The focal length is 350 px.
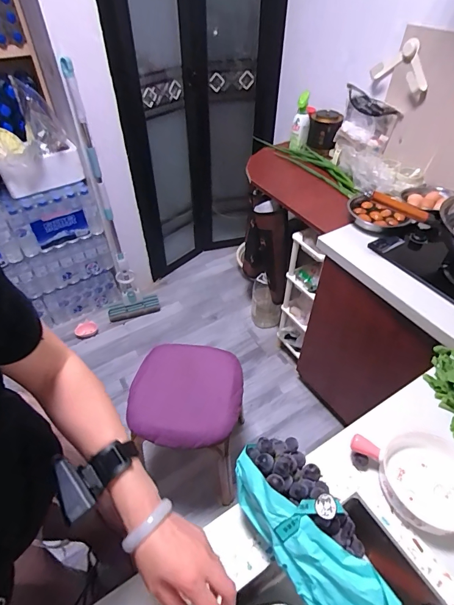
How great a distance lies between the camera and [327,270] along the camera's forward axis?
3.811ft

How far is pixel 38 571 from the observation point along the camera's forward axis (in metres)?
0.546

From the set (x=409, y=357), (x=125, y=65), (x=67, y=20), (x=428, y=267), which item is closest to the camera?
(x=409, y=357)

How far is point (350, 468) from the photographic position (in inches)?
24.97

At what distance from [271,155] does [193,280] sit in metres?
0.847

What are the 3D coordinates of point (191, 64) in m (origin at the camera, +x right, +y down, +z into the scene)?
(-0.148, -0.989, 1.468)

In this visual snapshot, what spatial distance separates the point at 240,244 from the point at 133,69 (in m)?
1.115

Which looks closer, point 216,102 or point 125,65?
point 125,65

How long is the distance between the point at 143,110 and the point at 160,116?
0.092 m

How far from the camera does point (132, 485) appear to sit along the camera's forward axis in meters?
0.400

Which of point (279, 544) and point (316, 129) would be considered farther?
point (316, 129)

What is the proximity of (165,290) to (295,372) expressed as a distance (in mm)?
852

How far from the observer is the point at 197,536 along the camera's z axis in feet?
1.310

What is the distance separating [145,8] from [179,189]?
76.3 cm

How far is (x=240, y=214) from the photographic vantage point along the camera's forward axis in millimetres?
2149

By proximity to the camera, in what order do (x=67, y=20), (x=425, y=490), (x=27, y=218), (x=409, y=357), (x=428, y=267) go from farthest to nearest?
(x=27, y=218), (x=67, y=20), (x=428, y=267), (x=409, y=357), (x=425, y=490)

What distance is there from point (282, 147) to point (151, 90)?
579 mm

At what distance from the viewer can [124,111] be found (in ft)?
4.783

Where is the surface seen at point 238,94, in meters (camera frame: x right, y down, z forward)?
(0.051, -0.948, 1.609)

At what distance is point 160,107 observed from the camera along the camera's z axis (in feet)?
4.844

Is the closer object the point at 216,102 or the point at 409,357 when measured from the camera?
the point at 409,357

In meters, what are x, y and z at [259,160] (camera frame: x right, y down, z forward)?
(0.136, -0.601, 1.498)

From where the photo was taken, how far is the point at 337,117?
4.549 feet
